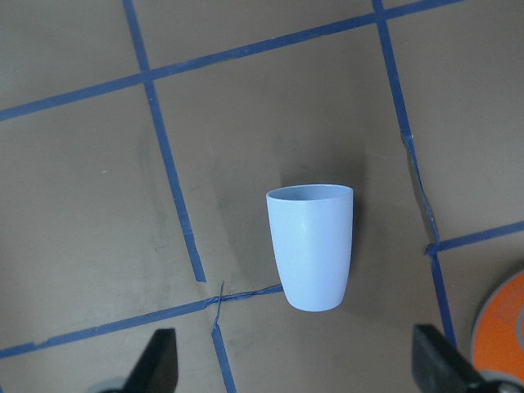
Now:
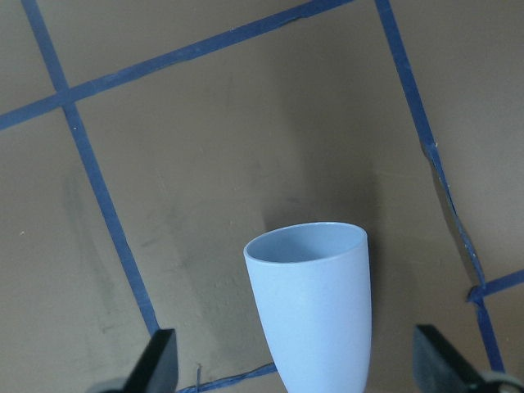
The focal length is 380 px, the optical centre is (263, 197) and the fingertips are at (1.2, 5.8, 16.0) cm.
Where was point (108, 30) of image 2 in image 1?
[183, 31]
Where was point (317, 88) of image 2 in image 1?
[329, 87]
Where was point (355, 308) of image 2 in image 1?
[340, 237]
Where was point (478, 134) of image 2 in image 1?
[444, 132]
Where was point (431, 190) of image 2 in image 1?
[405, 169]
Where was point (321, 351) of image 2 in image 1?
[314, 264]
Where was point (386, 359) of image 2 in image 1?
[361, 290]
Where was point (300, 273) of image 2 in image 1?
[305, 207]
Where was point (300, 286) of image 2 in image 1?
[303, 216]
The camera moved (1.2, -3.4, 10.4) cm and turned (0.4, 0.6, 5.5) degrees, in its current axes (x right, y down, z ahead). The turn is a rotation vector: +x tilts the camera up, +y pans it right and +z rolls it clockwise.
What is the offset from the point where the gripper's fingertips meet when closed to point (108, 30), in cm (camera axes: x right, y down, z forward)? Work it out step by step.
Same point in image 1: (183, 31)
Lens distortion: small
Corrected for the turn = (183, 31) rotated by (-0.4, -0.6, -5.5) degrees = (164, 42)
Parallax in x = 164 − 108 = 56 px
Pixels from centre = 164 − 263 = -99 px
Depth = (focal length × move right − pixels from centre × move ahead) ÷ parallax = (380 × 1.2 − (-99) × 10.4) ÷ 56 = (456 − (-1029.6)) ÷ 56 = 1485.6 ÷ 56 = 26.5 cm
Right of the camera = (x − centre x) × depth ÷ focal length = (108 − 263) × 26.5 ÷ 380 = -10.8 cm
Down from the camera = (y − centre y) × depth ÷ focal length = (30 − 197) × 26.5 ÷ 380 = -11.6 cm
From the fingertips = (right, down, depth) − fingertips = (-10.8, -11.6, 26.5) − (1.2, 5.8, 16.0) = (-12.0, -17.4, 10.5) cm
Between the fingers? no
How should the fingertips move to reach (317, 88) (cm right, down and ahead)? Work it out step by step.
Same point in image 1: (329, 87)
Lens distortion: small
Corrected for the turn = (329, 87) rotated by (-0.4, -0.6, -5.5) degrees = (314, 84)
Parallax in y = 84 − 88 = -4 px, too small to triangulate
Depth by eye ≈ 27.3 cm
Right of the camera = (x − centre x) × depth ÷ focal length = (317 − 263) × 27.3 ÷ 380 = 3.9 cm
Down from the camera = (y − centre y) × depth ÷ focal length = (88 − 197) × 27.3 ÷ 380 = -7.8 cm
From the fingertips = (right, down, depth) − fingertips = (3.9, -7.8, 27.3) − (1.2, 5.8, 16.0) = (2.7, -13.6, 11.3) cm
Between the fingers? no
